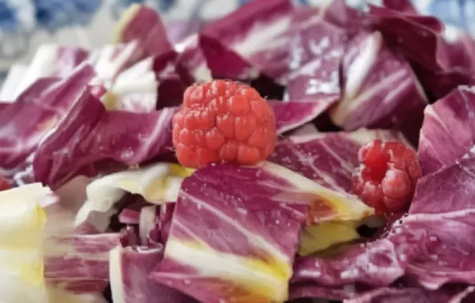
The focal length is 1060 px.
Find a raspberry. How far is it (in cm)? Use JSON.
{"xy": [223, 125], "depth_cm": 21.5}
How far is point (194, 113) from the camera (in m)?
0.216
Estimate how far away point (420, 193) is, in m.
0.218
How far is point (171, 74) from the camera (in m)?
0.265
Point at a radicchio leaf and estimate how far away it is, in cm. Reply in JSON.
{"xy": [100, 140], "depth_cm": 23.8}
